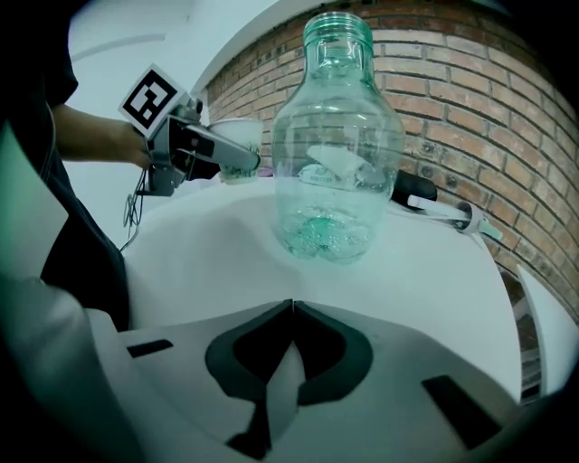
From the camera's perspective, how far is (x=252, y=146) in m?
0.156

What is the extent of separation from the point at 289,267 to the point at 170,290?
0.140 m

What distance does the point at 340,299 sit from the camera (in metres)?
0.112

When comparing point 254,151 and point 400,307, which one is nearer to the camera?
point 400,307

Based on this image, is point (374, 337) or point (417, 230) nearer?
point (374, 337)

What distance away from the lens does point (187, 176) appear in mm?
157

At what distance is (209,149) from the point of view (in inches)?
4.79

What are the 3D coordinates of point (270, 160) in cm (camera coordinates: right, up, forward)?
(-11.0, 37.4, 61.9)

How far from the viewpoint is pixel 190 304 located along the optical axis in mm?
107

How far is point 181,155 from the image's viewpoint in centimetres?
12.3

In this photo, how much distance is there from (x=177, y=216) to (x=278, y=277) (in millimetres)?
311

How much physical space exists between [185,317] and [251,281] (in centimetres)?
7.5

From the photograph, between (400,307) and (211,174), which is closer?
(400,307)

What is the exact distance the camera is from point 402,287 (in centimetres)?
11.4

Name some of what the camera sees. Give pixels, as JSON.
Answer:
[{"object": "jar", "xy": [336, 145]}]

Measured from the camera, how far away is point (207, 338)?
95 mm

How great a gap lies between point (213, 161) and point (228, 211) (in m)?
0.141

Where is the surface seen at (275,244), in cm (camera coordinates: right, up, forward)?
(-2.3, -1.1, 17.3)
